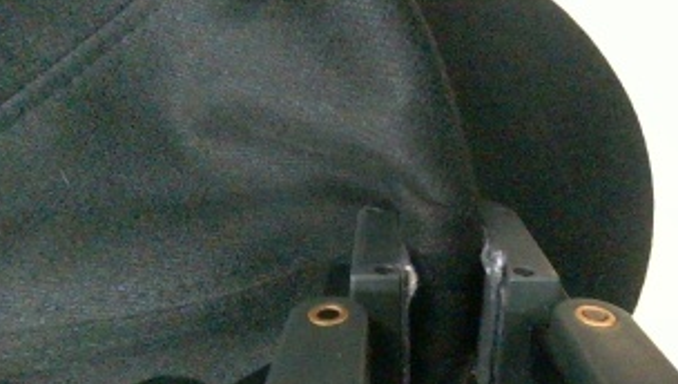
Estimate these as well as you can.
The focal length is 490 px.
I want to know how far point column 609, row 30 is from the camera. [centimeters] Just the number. 26.8
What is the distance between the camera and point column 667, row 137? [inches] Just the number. 10.1
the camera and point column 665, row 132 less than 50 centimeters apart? yes
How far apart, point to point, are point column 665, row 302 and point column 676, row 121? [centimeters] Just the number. 10.1
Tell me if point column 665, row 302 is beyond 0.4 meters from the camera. no
